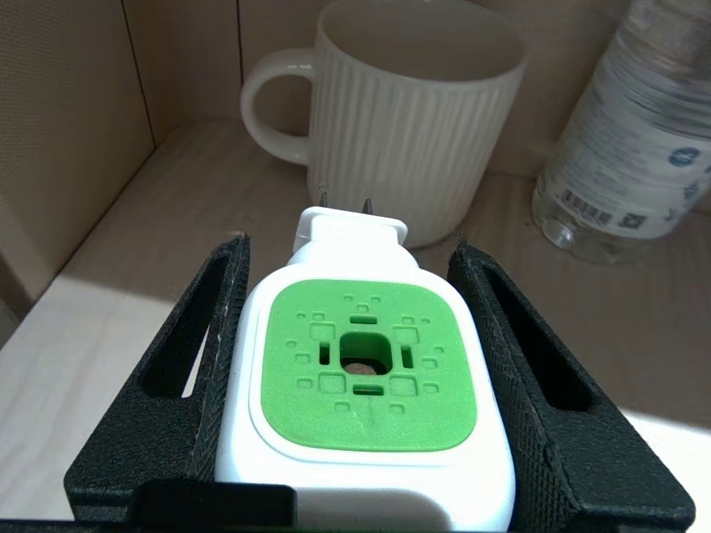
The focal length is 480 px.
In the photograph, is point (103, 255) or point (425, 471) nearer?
point (425, 471)

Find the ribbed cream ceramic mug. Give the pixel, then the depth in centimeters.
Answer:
(412, 141), 21.1 centimeters

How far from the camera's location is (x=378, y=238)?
12.1 cm

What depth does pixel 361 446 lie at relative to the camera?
75 millimetres

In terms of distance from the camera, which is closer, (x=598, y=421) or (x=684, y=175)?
(x=598, y=421)

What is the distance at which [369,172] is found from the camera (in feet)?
0.746

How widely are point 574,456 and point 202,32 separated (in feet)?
0.932

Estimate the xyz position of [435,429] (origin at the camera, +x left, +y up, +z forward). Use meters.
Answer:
(-0.013, -0.026, 0.079)

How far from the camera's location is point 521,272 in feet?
0.849

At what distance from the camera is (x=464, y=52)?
234mm

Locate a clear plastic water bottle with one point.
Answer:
(649, 126)

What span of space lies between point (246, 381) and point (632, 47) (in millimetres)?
213

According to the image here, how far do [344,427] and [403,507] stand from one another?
0.048 ft

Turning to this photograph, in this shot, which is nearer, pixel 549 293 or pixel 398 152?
pixel 398 152

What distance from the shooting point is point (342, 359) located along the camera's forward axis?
0.092m

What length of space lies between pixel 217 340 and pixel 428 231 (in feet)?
0.583

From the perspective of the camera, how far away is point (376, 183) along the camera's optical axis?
0.231 meters

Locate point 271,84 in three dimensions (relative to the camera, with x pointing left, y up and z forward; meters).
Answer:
(0.042, 0.090, 0.236)

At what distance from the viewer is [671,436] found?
0.207 meters
